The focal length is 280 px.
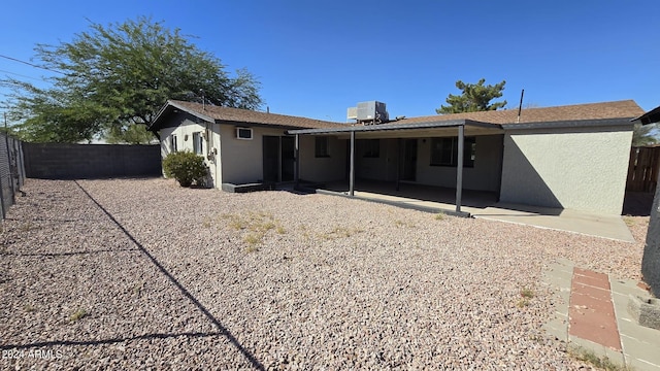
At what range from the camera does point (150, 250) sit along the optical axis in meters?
4.30

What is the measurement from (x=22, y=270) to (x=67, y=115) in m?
16.6

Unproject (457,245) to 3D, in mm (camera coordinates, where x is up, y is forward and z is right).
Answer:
(-1002, 4719, 2115)

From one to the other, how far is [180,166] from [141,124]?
1070 centimetres

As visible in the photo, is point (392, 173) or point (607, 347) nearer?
point (607, 347)

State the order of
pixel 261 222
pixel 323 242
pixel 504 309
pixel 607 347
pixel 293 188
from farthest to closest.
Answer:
pixel 293 188
pixel 261 222
pixel 323 242
pixel 504 309
pixel 607 347

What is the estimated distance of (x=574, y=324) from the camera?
258 centimetres

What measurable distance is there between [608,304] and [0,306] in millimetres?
6014

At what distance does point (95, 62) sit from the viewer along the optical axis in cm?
1689

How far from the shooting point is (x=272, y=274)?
357 centimetres

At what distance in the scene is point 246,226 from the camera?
19.0 ft

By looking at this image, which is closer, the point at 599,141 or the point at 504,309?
the point at 504,309

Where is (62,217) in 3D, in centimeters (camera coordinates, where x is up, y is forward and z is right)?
(-69, 600, -565)

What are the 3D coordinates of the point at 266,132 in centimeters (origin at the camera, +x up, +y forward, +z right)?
(216, 1158, -258)

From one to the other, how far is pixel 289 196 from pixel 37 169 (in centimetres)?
1287

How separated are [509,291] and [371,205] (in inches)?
198

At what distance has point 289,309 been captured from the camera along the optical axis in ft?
9.12

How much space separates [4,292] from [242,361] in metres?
2.88

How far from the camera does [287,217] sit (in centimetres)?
657

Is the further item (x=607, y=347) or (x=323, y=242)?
(x=323, y=242)

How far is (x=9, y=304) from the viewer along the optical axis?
2746 mm

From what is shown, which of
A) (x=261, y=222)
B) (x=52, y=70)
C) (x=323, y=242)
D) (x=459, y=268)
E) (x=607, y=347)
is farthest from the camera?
(x=52, y=70)

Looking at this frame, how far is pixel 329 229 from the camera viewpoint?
223 inches
